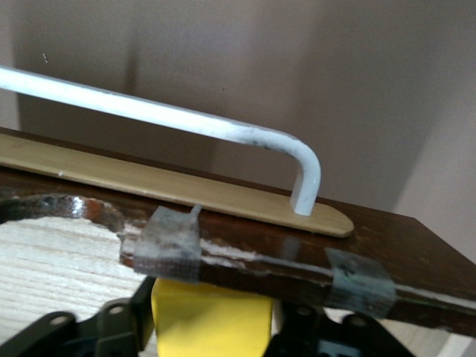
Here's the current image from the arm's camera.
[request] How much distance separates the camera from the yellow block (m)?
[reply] 0.113
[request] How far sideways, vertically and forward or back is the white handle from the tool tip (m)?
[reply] left: 0.071, then up: 0.102, then back: 0.046
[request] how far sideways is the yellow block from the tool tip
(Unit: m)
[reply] left: 0.003
